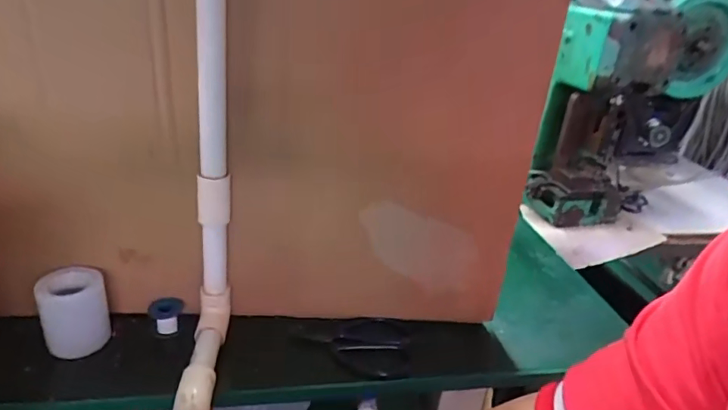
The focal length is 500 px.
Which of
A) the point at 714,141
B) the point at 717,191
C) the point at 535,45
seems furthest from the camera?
the point at 714,141

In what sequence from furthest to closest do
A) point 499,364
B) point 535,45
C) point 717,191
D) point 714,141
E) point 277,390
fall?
point 714,141, point 717,191, point 499,364, point 277,390, point 535,45

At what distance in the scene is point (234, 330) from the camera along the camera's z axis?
18.98 inches

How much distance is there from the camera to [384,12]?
0.222 meters

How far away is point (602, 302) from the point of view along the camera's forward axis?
563mm

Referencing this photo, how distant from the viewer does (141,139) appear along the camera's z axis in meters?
0.420

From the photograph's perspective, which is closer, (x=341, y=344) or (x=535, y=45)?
(x=535, y=45)

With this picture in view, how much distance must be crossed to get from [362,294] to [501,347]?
0.145m

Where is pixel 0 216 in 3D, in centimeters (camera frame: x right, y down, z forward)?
(-29.6, 1.0, 41.1)

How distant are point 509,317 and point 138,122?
15.77 inches

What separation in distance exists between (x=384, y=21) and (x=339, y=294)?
12.05 inches

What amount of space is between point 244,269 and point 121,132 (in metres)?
0.155

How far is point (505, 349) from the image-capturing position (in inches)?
19.32

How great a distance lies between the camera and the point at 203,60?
37.0cm

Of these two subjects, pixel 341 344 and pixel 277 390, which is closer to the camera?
pixel 277 390

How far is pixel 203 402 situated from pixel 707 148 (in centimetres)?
134.9

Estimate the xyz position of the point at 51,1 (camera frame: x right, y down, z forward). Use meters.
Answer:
(-0.225, -0.146, 0.363)

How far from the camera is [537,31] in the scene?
1.161 feet

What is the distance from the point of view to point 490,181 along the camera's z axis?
0.452m

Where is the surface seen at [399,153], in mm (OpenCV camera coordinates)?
(28, -39, 388)

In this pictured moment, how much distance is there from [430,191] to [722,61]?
88.4 cm

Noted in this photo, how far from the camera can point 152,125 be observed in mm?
415

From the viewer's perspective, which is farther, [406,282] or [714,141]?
[714,141]
